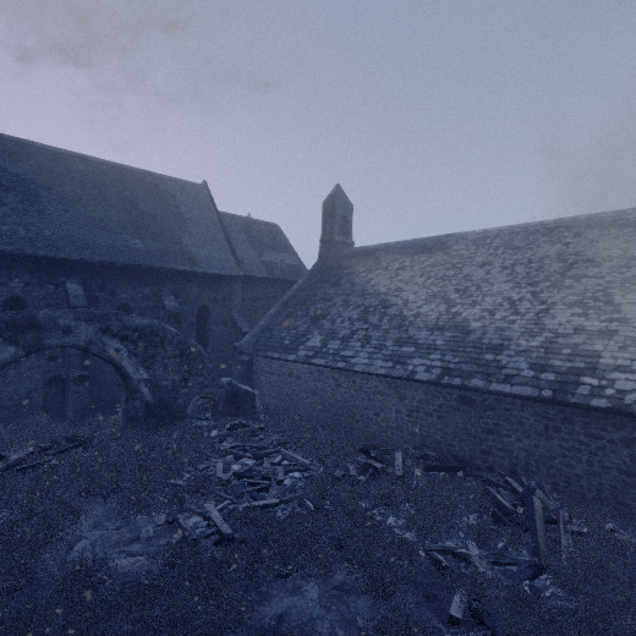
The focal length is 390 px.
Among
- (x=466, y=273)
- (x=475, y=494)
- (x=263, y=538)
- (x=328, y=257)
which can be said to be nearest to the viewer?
(x=263, y=538)

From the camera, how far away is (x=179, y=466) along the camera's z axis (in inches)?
440

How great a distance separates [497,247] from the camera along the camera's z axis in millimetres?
17480

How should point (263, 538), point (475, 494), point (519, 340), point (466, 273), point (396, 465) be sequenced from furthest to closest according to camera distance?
1. point (466, 273)
2. point (519, 340)
3. point (396, 465)
4. point (475, 494)
5. point (263, 538)

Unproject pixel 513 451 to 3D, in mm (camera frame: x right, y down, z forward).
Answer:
(5581, 3889, 11595)

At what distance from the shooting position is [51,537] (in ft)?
25.4

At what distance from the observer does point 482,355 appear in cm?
1307

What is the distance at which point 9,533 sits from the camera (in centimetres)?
751

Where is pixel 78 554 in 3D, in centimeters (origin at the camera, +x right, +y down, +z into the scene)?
(-477, 472, 729)

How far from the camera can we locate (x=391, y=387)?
14510 millimetres

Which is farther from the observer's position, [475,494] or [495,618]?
[475,494]

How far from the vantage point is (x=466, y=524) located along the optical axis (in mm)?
8870

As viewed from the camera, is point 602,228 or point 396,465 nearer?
point 396,465

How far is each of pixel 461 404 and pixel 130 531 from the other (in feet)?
32.7

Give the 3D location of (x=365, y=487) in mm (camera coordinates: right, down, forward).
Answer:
(1273, 4712, 10793)

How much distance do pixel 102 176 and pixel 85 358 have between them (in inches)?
417

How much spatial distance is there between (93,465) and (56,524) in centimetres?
283

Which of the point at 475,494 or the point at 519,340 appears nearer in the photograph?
the point at 475,494

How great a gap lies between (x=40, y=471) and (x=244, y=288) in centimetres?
1521

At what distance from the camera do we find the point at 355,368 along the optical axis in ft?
50.8

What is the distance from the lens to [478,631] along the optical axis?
5996mm

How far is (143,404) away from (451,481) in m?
11.2

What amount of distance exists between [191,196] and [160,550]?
21417mm
